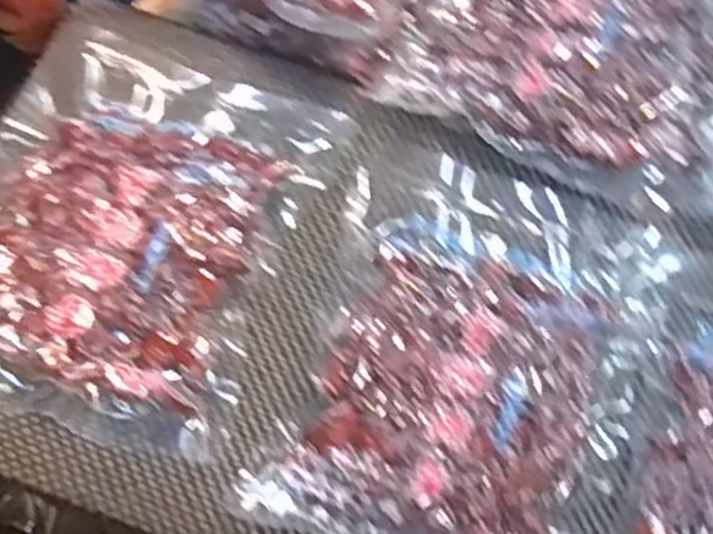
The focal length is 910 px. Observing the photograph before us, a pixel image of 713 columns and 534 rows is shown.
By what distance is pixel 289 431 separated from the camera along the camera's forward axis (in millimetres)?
480

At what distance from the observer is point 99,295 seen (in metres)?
0.502

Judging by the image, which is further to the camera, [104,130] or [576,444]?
[104,130]

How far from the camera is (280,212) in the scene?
54.6 centimetres

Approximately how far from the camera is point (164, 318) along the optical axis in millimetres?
500

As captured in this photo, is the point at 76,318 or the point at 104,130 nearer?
the point at 76,318

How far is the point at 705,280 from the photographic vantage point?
527mm

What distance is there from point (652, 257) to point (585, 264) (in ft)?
0.135

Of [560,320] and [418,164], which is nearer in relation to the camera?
[560,320]

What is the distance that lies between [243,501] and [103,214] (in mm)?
184

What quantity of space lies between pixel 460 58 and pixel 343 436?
0.829 ft

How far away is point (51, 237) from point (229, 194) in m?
0.102

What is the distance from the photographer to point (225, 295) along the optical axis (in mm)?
522

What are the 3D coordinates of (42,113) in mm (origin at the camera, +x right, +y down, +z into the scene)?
(-194, -93, 586)

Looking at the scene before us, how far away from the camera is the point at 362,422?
18.53 inches

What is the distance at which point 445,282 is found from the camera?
515 millimetres

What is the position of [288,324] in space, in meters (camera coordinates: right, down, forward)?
(-0.039, 0.034, 0.530)

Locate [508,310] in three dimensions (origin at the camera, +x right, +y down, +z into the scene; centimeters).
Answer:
(8.5, 2.5, 50.4)

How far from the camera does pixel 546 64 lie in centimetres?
56.6

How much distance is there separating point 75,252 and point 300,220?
0.128 meters

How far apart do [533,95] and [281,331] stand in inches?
8.09
